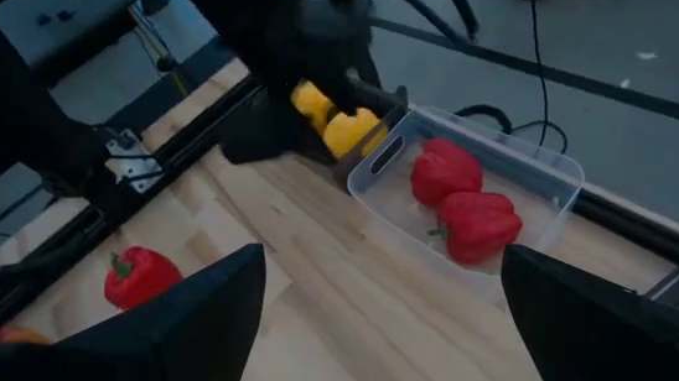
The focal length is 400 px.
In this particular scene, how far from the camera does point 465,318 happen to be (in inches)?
15.18

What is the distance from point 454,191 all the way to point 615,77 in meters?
1.561

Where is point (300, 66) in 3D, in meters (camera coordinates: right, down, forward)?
(-0.030, -0.097, 0.318)

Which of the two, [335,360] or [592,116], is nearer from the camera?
[335,360]

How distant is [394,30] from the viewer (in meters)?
2.237

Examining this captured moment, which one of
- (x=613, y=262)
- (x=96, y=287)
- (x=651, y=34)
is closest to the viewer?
(x=613, y=262)

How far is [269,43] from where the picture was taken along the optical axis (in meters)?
0.304

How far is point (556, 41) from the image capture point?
1775 mm

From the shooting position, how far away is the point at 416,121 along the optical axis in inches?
20.07

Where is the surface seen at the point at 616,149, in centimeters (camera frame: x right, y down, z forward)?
(95.8, -14.4, 136.4)

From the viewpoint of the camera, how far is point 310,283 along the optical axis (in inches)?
18.29

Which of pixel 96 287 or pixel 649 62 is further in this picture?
pixel 649 62

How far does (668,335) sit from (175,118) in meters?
0.795

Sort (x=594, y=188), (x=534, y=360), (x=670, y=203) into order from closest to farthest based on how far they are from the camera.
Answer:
1. (x=534, y=360)
2. (x=594, y=188)
3. (x=670, y=203)

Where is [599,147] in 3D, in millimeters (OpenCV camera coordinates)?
(911, -150, 1386)

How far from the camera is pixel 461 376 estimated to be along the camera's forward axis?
35.8 cm

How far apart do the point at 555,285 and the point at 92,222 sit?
703mm

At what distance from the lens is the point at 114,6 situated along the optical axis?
2.775 feet

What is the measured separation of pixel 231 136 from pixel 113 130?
1.683 ft

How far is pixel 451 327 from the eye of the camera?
0.385 metres

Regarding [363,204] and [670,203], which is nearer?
[363,204]

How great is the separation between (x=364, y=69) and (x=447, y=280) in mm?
386

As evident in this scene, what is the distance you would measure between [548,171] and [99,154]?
58.3 centimetres
